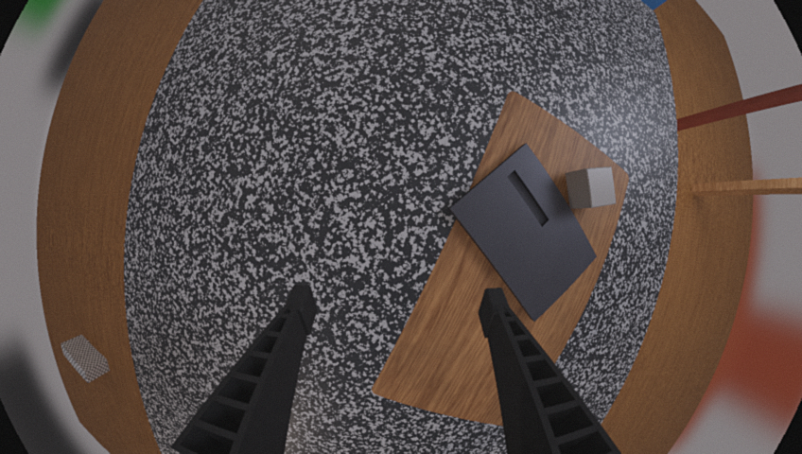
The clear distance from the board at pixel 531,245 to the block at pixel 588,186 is 5 millimetres.
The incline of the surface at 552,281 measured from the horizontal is 0°.
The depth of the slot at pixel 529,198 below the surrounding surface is 7 millimetres.
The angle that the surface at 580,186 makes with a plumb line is 0°.
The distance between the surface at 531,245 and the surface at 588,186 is 96 millimetres.
